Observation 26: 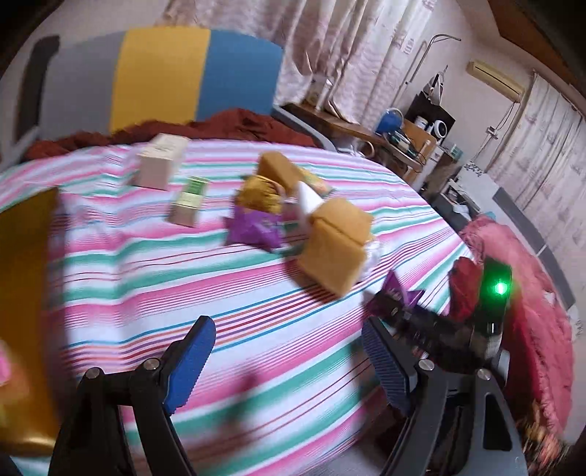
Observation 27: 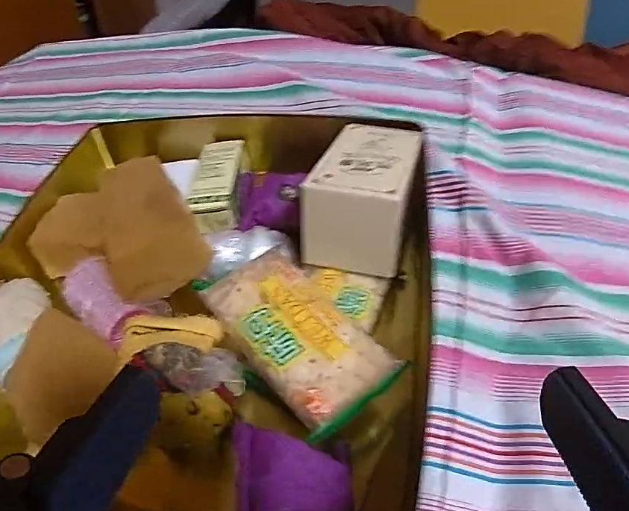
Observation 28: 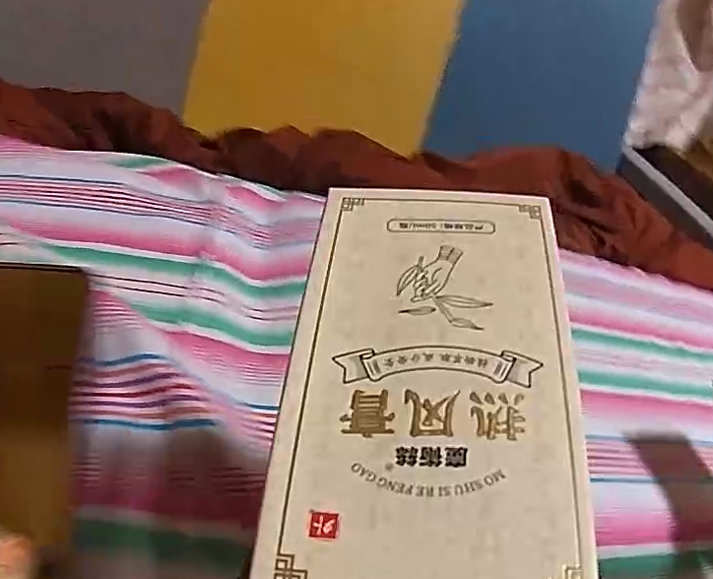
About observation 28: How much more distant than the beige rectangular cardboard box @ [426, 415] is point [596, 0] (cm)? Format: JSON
{"estimate_cm": 83.4}
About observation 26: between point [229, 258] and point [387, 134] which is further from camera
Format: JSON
{"estimate": "point [387, 134]"}
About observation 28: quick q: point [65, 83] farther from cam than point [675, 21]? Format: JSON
{"estimate": false}
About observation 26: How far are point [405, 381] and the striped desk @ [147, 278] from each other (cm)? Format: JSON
{"estimate_cm": 21.5}
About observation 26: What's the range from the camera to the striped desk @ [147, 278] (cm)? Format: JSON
{"estimate_cm": 18.4}
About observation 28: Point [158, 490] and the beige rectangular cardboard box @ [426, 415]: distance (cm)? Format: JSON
{"estimate_cm": 14.7}
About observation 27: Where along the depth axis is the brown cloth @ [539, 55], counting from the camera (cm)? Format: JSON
{"estimate_cm": 45.0}
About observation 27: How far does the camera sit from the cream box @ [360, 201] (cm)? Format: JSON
{"estimate_cm": 22.9}
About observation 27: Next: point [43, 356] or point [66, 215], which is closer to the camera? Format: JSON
{"estimate": "point [43, 356]"}
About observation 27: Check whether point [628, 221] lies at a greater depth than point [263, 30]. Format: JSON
{"estimate": false}
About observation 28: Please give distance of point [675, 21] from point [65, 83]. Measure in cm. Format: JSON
{"estimate_cm": 116.9}
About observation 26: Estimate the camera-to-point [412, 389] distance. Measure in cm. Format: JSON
{"estimate_cm": 6.2}
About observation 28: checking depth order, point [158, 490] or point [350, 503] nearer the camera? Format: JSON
{"estimate": "point [350, 503]"}
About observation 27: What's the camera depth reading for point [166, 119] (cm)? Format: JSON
{"estimate_cm": 33.9}
